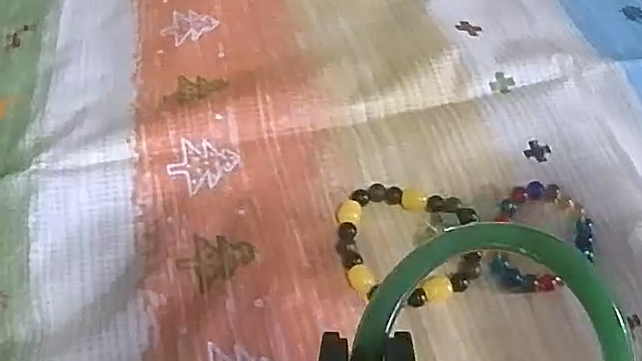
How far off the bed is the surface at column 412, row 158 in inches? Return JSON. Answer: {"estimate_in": 0.0}
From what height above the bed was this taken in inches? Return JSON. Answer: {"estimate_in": 10.7}
